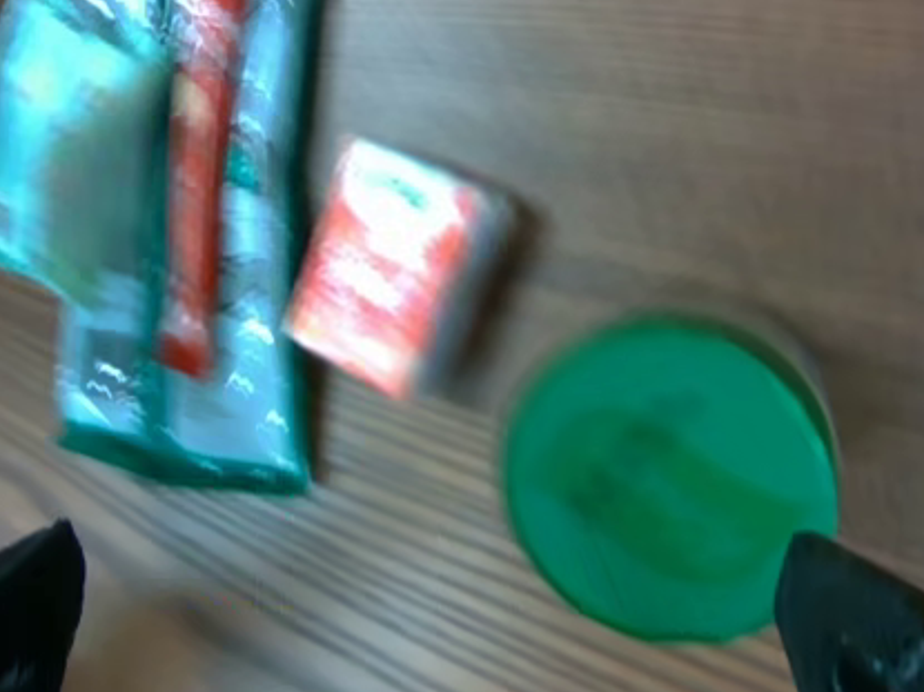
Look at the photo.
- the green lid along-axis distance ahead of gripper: 4.4 cm.
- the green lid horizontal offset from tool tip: 4.7 cm to the right.
